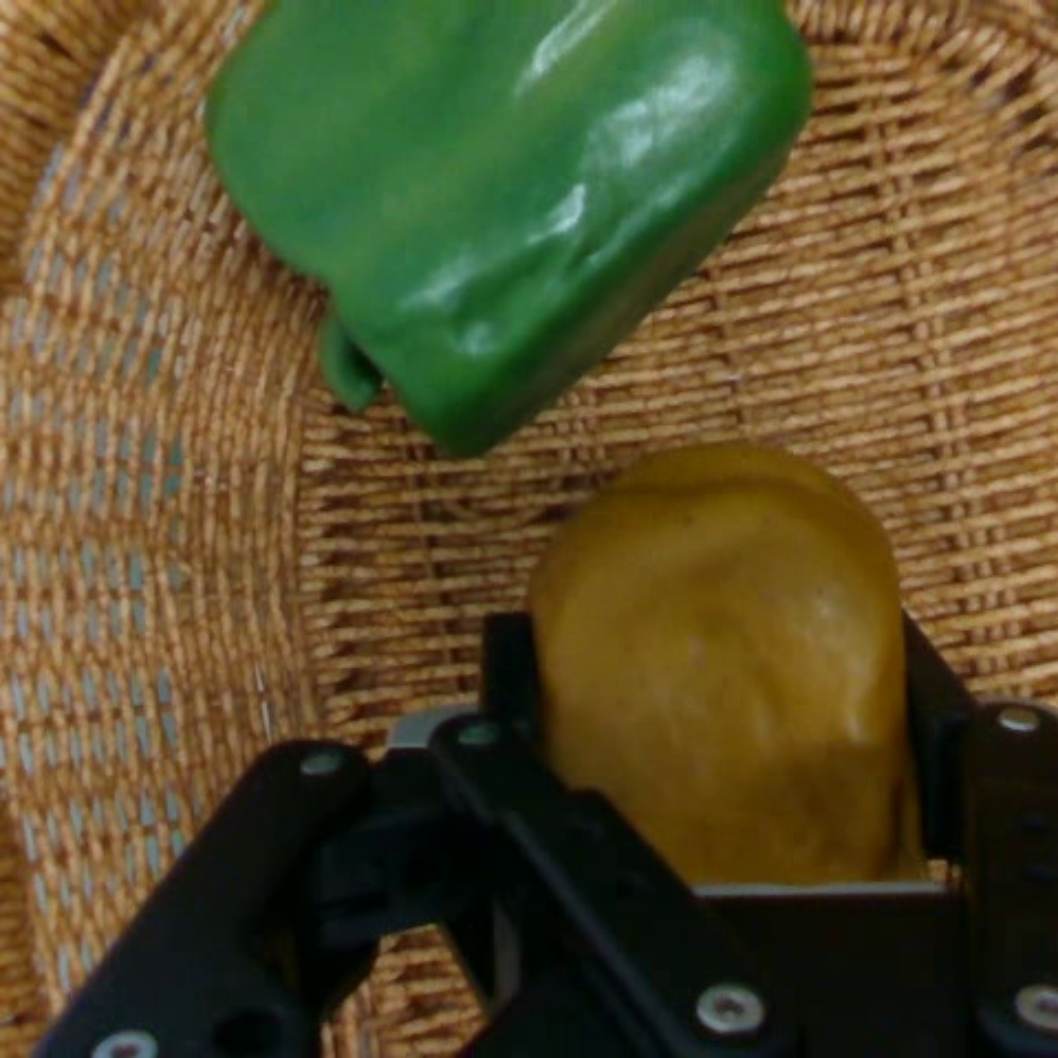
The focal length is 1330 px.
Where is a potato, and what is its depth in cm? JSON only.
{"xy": [730, 664], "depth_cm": 16.0}
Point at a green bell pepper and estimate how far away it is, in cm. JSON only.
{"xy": [499, 179], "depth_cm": 18.0}
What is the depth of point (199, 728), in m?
0.243
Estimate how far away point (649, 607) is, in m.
0.166
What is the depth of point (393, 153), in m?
0.182
